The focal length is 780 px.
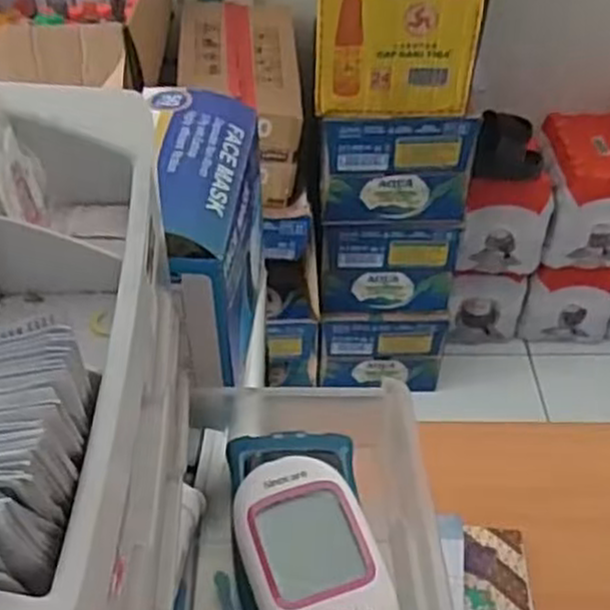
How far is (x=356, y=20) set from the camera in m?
1.269

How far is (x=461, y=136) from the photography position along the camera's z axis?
4.590ft

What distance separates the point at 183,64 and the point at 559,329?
103.4 centimetres

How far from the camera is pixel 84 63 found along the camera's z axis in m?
1.267

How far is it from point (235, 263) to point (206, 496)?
117 millimetres

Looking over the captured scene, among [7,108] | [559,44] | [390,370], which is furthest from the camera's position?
[559,44]

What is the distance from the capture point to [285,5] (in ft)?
5.318

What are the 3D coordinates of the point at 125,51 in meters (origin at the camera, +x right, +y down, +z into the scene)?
(-0.287, -0.405, 1.260)

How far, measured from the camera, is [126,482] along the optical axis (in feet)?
0.858

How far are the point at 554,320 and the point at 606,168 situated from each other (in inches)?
14.55

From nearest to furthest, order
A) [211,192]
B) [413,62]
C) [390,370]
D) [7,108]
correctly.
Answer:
1. [7,108]
2. [211,192]
3. [413,62]
4. [390,370]

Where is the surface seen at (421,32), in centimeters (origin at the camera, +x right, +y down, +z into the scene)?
(18.7, -43.9, 129.1)

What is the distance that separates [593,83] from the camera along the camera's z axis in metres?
2.133

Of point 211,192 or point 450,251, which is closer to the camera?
point 211,192

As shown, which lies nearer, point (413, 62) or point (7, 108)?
point (7, 108)

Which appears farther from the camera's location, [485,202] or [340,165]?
[485,202]

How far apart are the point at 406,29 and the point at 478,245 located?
54.2cm

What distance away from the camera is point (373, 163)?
56.04 inches

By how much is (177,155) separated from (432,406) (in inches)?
57.58

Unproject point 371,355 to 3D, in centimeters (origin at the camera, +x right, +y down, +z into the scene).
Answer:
(14.0, 10.7, 167.5)

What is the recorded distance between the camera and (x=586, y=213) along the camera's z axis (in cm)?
166.9

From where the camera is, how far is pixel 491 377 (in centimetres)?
182.5

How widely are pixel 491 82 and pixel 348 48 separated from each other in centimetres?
116.0
